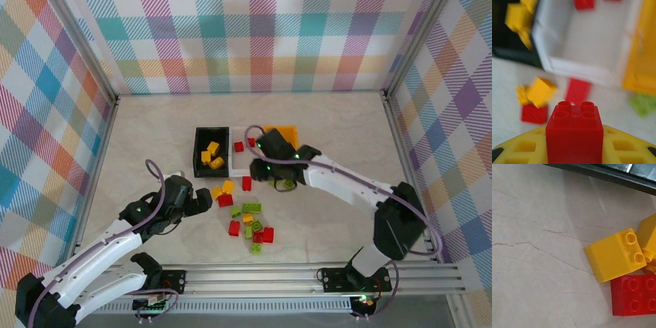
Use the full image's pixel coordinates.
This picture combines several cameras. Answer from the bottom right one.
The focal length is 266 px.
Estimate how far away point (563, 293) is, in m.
0.210
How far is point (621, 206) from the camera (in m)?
0.237
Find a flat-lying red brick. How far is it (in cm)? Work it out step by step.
Position in the image: (643, 293)
Endpoints: (640, 274), (643, 314)
Apparent size = sqrt((643 - 640)**2 + (314 - 274)**2) = 40 px
Real size ~ 3.2 cm
Depth = focal length * real size / apparent size = 266 * 3.2 / 40 = 21.3 cm
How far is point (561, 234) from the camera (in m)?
0.216
